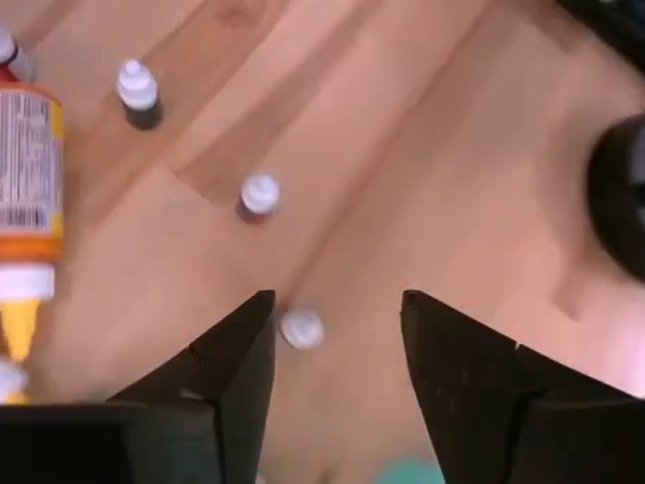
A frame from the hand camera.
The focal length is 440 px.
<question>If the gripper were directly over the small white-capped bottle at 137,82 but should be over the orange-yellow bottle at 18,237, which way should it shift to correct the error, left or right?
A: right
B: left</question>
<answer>B: left</answer>
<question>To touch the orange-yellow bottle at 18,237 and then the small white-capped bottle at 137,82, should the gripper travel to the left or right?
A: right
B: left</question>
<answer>A: right</answer>
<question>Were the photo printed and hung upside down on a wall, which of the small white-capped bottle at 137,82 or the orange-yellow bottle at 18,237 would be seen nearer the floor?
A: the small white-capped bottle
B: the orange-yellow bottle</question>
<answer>A: the small white-capped bottle</answer>
